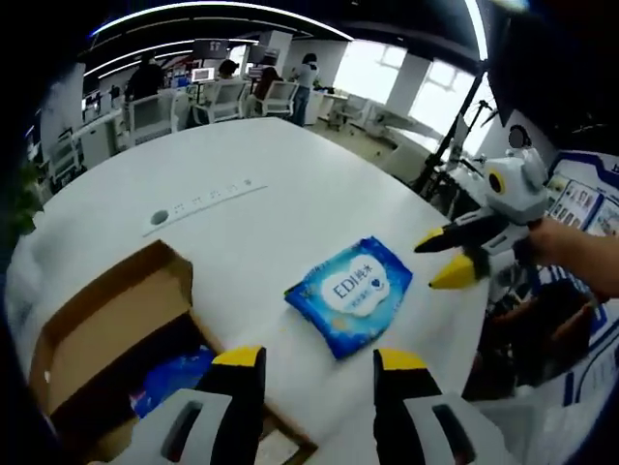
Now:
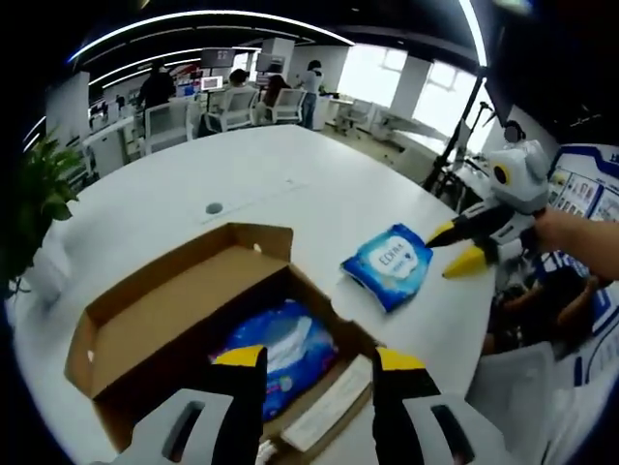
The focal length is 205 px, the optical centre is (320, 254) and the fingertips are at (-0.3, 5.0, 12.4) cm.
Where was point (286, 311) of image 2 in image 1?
[201, 359]
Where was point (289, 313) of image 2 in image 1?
[202, 363]
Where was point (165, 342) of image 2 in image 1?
[97, 371]
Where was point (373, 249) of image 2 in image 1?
[329, 275]
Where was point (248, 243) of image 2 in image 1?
[172, 267]
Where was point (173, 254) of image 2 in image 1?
[108, 275]
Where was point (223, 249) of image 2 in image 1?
[155, 270]
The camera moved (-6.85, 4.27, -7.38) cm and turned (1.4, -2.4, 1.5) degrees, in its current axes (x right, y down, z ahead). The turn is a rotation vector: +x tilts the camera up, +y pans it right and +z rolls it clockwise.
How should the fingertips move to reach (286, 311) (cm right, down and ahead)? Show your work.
Match in image 1: (201, 359)
Lens distortion: too large to triangulate
Estimated depth: about 22.6 cm
Right of the camera = (x - centre x) * depth / focal length = (286 - 320) * 22.6 / 205 = -3.7 cm
Down from the camera = (y - centre y) * depth / focal length = (311 - 254) * 22.6 / 205 = 6.3 cm
Offset = (right, down, depth) - fingertips = (-3.7, 6.3, 22.6) - (-0.3, 5.0, 12.4) = (-3.4, 1.3, 10.2) cm
Between the fingers? no
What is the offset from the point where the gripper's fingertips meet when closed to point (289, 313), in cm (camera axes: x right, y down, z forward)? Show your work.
Match in image 1: (202, 363)
Lens distortion: too large to triangulate
Estimated depth: about 22.4 cm
Right of the camera: about -3.4 cm
Down from the camera: about 6.6 cm
Offset = (right, down, depth) - fingertips = (-3.4, 6.6, 22.4) - (-0.3, 5.0, 12.4) = (-3.1, 1.6, 10.0) cm
Between the fingers? no
